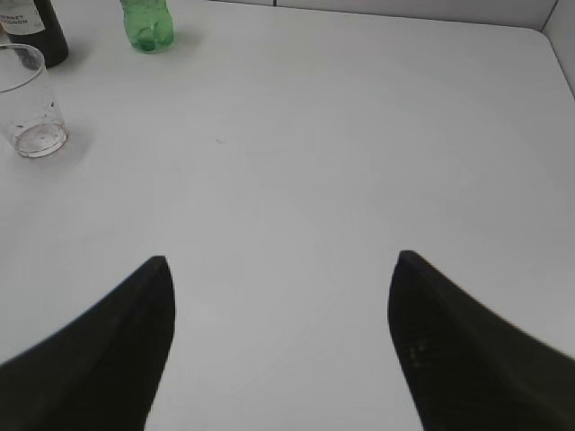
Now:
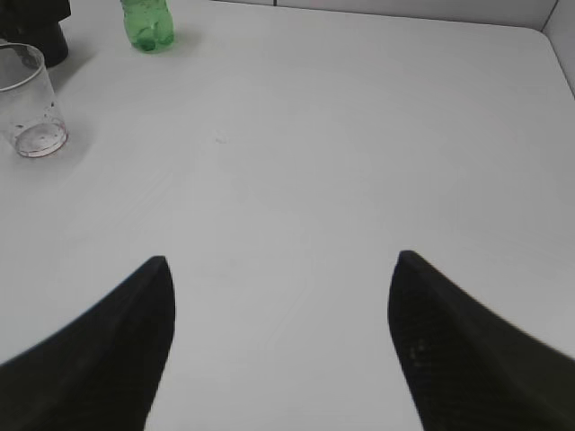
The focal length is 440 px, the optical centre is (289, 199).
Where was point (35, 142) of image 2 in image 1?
[35, 142]
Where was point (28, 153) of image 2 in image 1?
[28, 154]
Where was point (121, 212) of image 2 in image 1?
[122, 212]
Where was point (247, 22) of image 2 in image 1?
[247, 22]
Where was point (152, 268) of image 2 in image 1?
on the gripper
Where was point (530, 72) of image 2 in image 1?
[529, 72]
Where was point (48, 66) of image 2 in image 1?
[48, 67]
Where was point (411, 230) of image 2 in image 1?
[411, 230]
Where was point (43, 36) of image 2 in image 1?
[42, 36]
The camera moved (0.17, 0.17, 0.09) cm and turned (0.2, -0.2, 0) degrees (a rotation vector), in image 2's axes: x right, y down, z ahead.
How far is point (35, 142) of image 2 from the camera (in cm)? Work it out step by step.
In image 1: (35, 142)
Lens distortion: small
With the camera's turn undone = (35, 142) rotated by (-0.2, 0.2, 0) degrees = (37, 144)
Disparity in x = 37 - 35 = 2 px, too small to triangulate
Depth ~ 42.4 cm
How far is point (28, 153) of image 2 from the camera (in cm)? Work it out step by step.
In image 1: (28, 154)
Lens distortion: small
With the camera's turn undone = (28, 154) rotated by (-0.2, 0.2, 0) degrees = (30, 156)
Disparity in y = 156 - 153 = 3 px, too small to triangulate
Depth ~ 43.2 cm
